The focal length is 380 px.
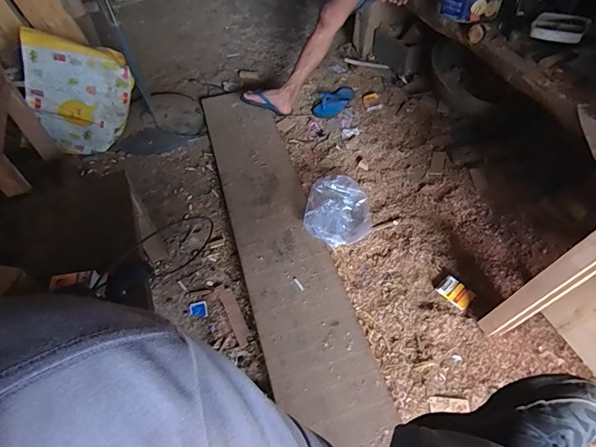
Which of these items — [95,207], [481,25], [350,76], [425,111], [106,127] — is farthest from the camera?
[350,76]

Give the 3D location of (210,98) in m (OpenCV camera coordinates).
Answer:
(-0.387, -0.552, 1.669)

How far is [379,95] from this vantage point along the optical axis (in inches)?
67.40

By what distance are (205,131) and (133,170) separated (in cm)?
32.4

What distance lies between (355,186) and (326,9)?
0.754 m

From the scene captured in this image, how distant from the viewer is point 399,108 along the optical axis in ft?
5.414

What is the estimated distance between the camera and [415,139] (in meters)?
1.530

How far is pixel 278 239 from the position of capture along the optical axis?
1.198m

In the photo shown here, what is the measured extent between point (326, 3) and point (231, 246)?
3.410 ft

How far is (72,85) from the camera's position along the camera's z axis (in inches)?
50.00

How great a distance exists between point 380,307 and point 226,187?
2.221ft

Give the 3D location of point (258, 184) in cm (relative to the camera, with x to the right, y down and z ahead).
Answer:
(-14.2, -14.0, 136.8)

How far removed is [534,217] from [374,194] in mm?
522

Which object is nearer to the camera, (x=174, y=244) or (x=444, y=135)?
(x=174, y=244)

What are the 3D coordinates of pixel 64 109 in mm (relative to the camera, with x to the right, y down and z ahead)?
(-791, -384, 1276)

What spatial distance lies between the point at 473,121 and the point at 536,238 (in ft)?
1.816

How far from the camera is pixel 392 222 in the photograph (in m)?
1.278

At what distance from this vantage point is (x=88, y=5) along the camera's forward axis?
6.994 ft

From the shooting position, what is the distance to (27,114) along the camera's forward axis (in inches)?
41.38

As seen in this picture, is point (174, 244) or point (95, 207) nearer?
point (95, 207)

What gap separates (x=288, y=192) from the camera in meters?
1.341

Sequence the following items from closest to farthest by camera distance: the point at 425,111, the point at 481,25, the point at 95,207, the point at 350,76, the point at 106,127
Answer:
the point at 95,207 < the point at 481,25 < the point at 106,127 < the point at 425,111 < the point at 350,76
